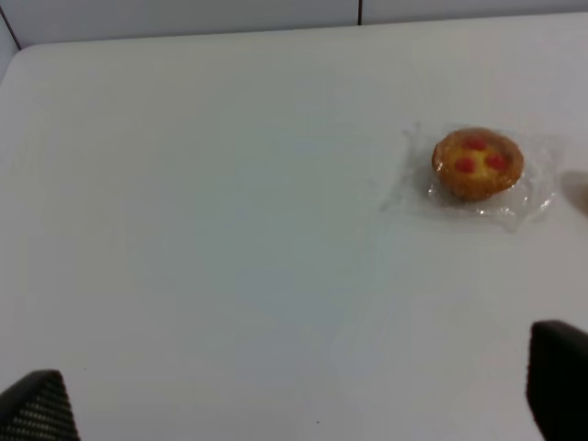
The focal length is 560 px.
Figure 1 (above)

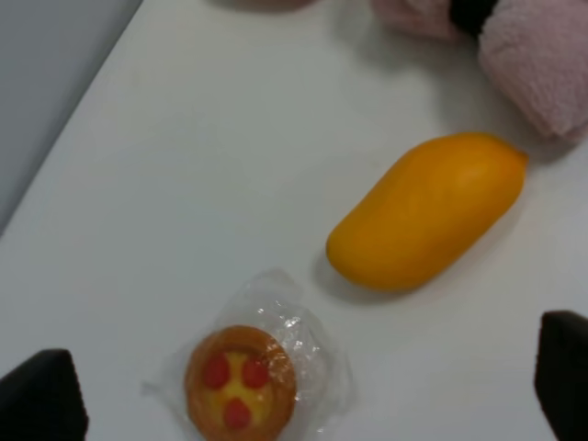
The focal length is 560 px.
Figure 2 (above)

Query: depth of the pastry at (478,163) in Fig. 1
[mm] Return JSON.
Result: {"estimate_mm": 476}
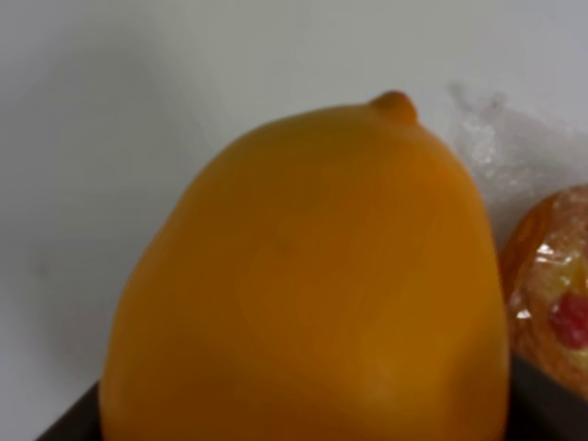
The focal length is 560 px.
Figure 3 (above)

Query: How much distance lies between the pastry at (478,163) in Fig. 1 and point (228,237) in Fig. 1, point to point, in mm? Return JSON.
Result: {"estimate_mm": 221}
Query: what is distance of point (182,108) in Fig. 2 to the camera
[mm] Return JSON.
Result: {"estimate_mm": 439}
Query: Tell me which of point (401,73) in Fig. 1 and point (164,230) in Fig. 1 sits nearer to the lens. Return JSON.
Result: {"estimate": "point (164,230) in Fig. 1"}
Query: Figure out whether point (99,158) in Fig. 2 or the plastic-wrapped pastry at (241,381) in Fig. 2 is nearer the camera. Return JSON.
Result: {"estimate": "plastic-wrapped pastry at (241,381) in Fig. 2"}
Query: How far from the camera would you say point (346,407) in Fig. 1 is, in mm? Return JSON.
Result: {"estimate_mm": 377}
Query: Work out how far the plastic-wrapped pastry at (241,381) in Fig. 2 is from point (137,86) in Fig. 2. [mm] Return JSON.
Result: {"estimate_mm": 258}
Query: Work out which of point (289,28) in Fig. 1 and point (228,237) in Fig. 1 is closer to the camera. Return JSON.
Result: {"estimate": "point (228,237) in Fig. 1"}
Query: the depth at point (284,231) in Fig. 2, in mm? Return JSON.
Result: {"estimate_mm": 381}
